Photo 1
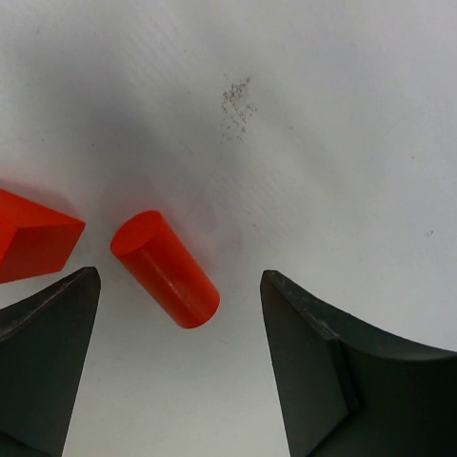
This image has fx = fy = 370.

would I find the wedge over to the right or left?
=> left
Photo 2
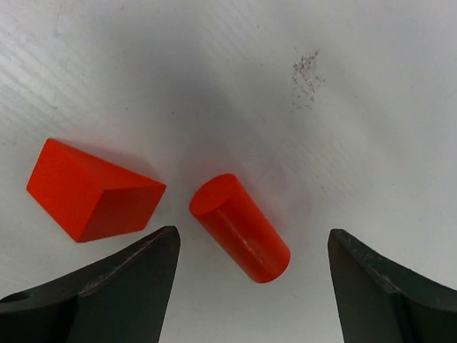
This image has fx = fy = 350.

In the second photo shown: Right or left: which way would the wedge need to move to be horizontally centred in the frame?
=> right
